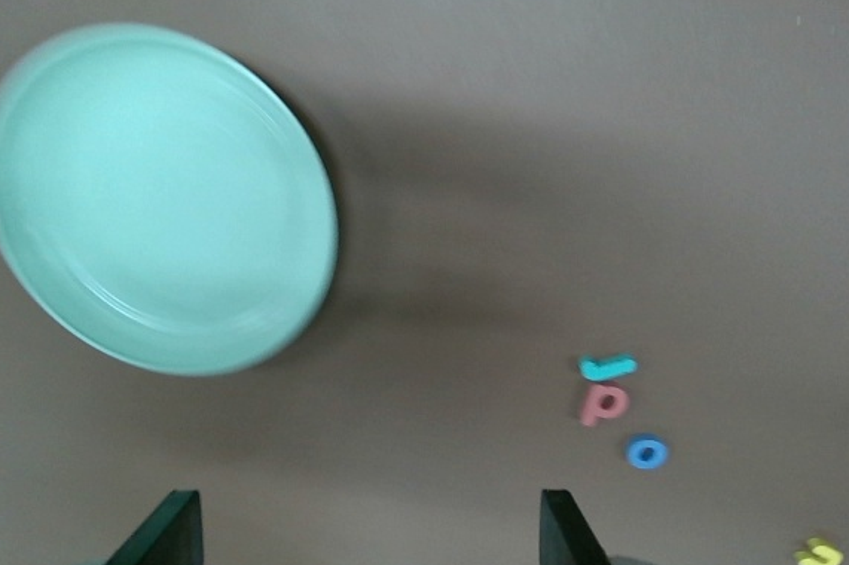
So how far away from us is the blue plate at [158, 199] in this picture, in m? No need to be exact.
0.34 m

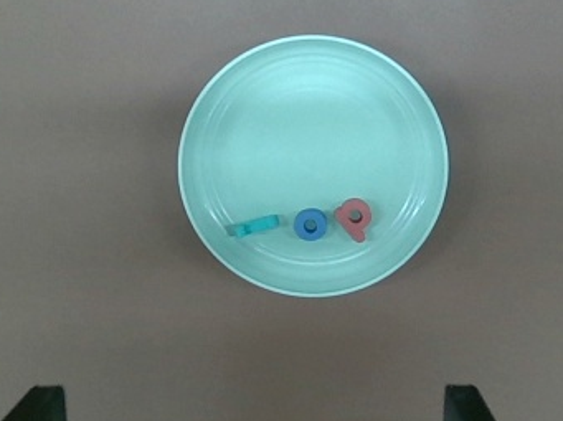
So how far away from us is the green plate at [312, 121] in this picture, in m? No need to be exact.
0.48 m

